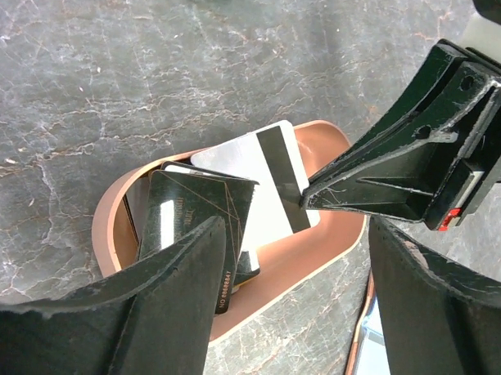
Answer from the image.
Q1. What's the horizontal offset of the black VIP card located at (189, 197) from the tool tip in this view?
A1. left 5.3 cm

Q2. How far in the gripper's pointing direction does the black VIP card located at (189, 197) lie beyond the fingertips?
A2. 2.4 cm

